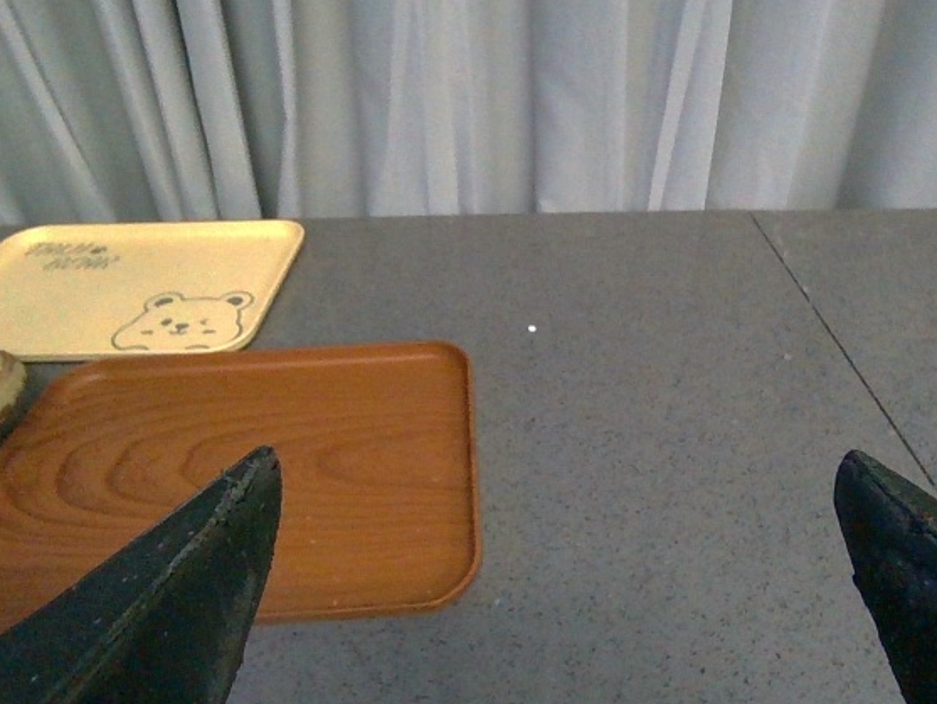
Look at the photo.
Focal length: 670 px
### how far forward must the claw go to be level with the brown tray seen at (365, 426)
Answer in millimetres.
278 mm

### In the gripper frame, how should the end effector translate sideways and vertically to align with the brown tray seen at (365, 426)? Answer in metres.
0.102 m to the left / 0.221 m down

